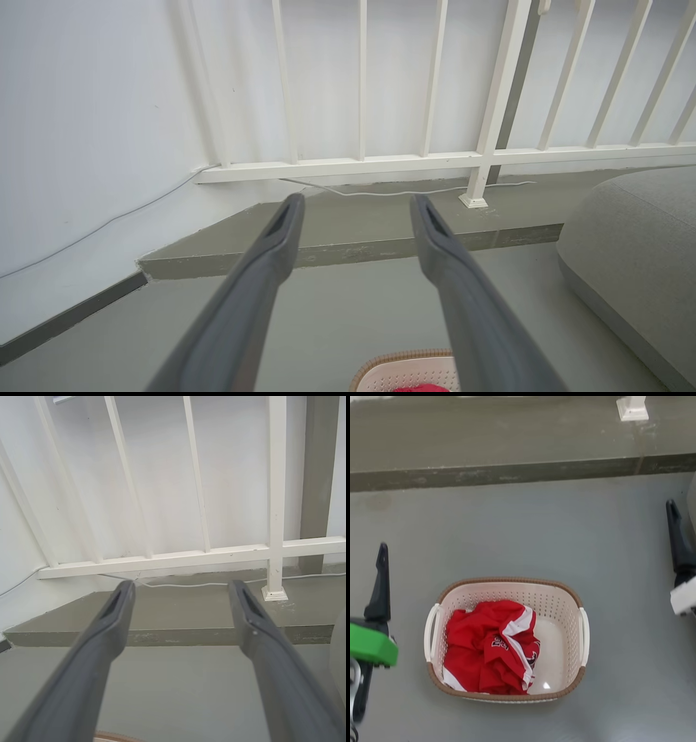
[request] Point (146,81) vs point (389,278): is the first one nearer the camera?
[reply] Yes
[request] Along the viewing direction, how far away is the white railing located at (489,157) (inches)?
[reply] 32.1
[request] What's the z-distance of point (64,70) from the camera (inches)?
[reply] 18.4
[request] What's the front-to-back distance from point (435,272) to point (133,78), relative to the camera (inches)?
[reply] 18.6
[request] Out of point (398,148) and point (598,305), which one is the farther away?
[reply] point (398,148)
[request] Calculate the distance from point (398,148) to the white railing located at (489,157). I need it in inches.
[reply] 12.8
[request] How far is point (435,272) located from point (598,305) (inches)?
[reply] 28.9
